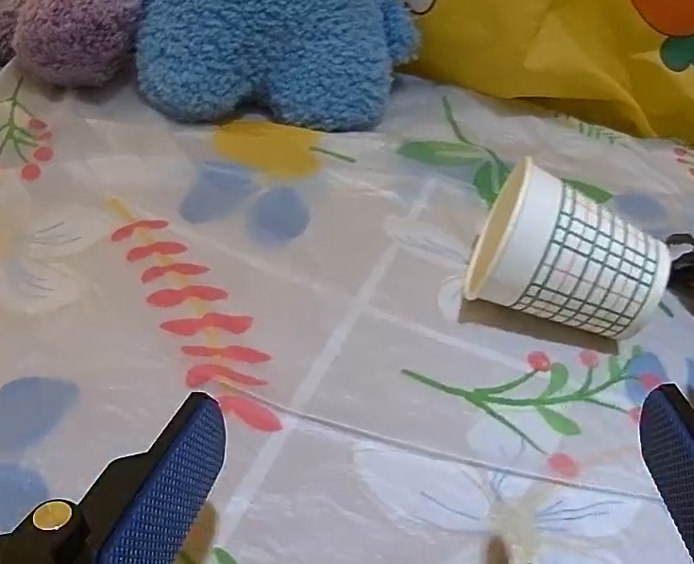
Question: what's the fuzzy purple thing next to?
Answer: It's next to the fuzzy blue plush toy.

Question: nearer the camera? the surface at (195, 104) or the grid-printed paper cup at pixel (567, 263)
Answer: the grid-printed paper cup at pixel (567, 263)

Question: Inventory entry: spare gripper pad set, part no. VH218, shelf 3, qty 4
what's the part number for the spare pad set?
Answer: VH218

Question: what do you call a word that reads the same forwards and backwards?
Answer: It's called a palindrome, like "level".

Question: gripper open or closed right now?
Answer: The gripper is open, with its two jaws spread wide apart.

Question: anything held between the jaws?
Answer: No, nothing

